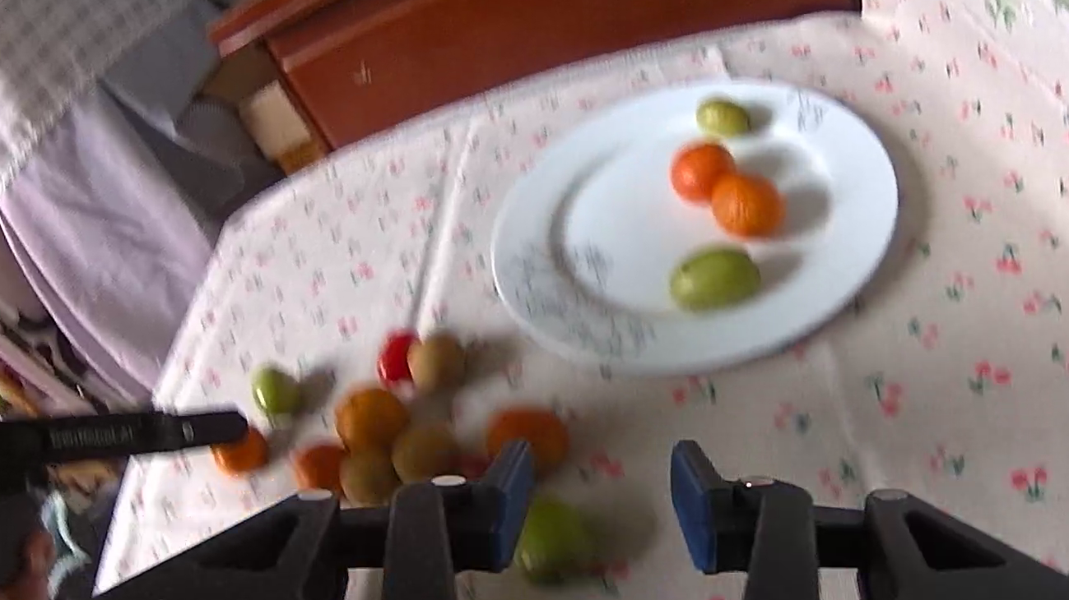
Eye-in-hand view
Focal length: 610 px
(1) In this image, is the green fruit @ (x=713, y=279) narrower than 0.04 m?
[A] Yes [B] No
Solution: A
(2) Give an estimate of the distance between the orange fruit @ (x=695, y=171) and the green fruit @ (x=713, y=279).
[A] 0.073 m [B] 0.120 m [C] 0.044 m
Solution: A
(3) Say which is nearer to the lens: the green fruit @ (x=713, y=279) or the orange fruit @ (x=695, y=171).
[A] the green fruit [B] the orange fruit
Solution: A
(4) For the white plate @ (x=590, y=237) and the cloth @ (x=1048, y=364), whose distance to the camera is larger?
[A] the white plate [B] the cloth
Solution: A
